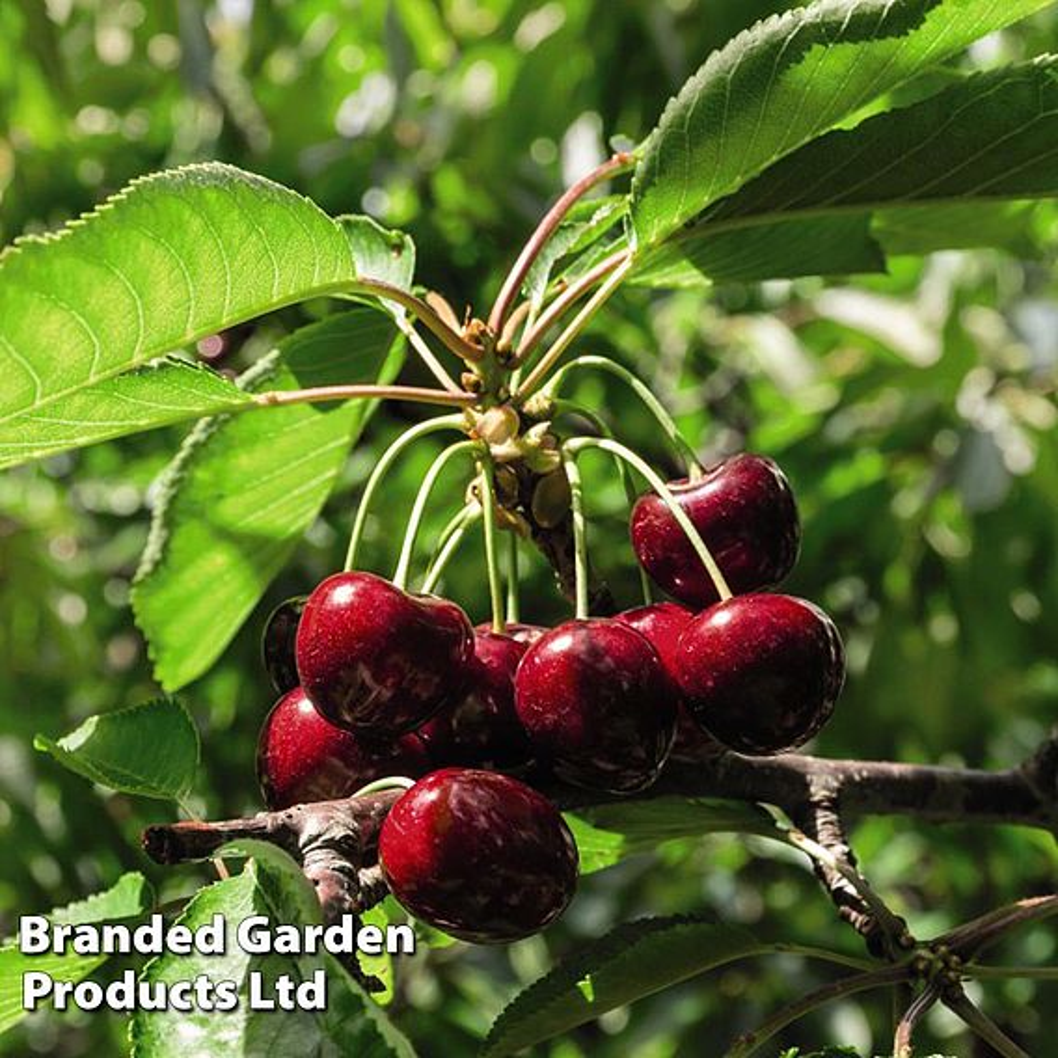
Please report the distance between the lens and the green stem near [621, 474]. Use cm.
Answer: 34.9
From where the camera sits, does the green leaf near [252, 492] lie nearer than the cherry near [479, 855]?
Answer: No.
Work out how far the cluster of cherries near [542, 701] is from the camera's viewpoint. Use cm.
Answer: 29.1
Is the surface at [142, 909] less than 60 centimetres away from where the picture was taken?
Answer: Yes.
